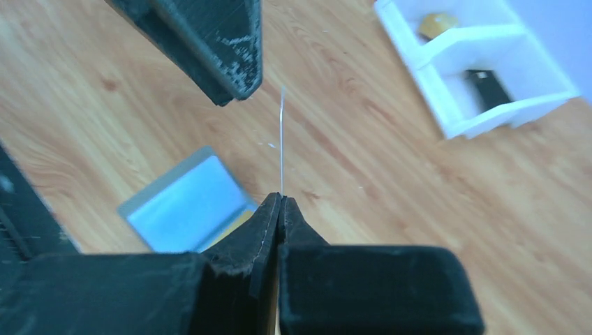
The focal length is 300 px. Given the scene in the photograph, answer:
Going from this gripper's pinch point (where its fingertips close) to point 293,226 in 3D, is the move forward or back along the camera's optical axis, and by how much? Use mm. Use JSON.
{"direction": "back", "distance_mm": 49}

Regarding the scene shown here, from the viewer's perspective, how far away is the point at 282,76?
400mm

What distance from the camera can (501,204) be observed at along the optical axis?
0.386 metres

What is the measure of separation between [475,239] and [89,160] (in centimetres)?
44.0

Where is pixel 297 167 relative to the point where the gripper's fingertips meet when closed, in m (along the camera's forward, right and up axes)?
(0.198, 0.011, 0.016)

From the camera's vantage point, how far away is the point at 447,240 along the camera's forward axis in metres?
0.348

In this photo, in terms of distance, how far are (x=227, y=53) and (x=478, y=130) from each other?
15.25 inches

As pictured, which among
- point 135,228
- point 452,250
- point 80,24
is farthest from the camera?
point 80,24

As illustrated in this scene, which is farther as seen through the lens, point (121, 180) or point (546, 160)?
point (546, 160)

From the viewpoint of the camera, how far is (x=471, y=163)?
0.404 meters

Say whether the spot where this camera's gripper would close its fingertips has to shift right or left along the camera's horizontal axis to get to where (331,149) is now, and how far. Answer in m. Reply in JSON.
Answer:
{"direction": "right", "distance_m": 0.053}

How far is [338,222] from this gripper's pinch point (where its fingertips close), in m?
0.193

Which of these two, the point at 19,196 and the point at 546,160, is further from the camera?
the point at 546,160

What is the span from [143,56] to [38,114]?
5.06 inches

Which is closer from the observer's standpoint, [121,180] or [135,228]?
[135,228]

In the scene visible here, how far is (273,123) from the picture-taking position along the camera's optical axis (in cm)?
36.6

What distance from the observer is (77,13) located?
0.374 m

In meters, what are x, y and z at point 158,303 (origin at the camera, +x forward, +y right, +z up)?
(0.031, -0.014, -0.014)

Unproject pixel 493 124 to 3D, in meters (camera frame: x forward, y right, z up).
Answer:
(0.381, 0.257, 0.053)

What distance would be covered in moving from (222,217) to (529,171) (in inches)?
16.76

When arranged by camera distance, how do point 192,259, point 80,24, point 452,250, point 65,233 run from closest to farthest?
point 192,259, point 65,233, point 452,250, point 80,24

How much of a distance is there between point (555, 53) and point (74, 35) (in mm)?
730

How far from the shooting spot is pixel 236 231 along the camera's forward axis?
0.098 metres

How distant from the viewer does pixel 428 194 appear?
0.369 metres

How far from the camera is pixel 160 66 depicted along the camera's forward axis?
1.203 feet

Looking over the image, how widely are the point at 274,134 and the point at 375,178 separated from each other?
133 millimetres

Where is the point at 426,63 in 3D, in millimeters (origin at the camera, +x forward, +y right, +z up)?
(402, 181, 139)
